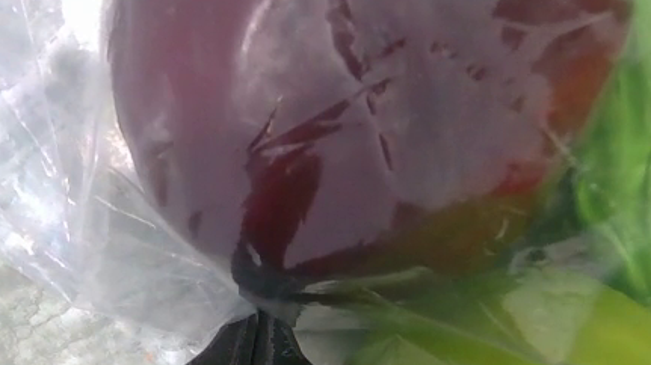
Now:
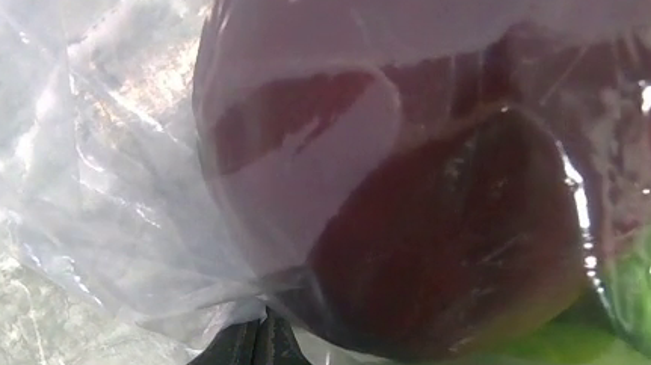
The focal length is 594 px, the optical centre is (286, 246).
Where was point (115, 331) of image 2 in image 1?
[65, 363]
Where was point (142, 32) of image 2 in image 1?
[68, 76]
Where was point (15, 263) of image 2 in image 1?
out of view
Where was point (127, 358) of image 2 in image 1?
out of view
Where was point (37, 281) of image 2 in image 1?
out of view
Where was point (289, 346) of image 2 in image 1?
on the gripper
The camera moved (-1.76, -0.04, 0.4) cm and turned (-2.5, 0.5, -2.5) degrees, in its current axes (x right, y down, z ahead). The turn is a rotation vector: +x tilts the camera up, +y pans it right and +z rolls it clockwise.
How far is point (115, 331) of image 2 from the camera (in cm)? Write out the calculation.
In image 1: (65, 363)
Lens distortion: small
Corrected for the turn = (65, 363) rotated by (2.5, -0.5, 2.5) degrees = (56, 327)
Shift in x = 56 - 115 = -59 px
Pixels from centre = 56 - 286 = -230 px
Depth = (focal length * move right - pixels from centre * move ahead) / shift = (594 * (-1.76) - (-230) * 0.4) / (-59) = (-1045.44 - (-92)) / (-59) = -953.44 / (-59) = 16.2 cm
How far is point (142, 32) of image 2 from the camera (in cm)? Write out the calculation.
In image 1: (68, 76)
Lens distortion: small
Corrected for the turn = (68, 76) rotated by (2.5, -0.5, 2.5) degrees = (67, 37)
Shift in x = 67 - 142 = -75 px
Pixels from centre = 67 - 286 = -219 px
Depth = (focal length * move right - pixels from centre * move ahead) / shift = (594 * (-1.76) - (-219) * 0.4) / (-75) = (-1045.44 - (-87.6)) / (-75) = -957.84 / (-75) = 12.8 cm
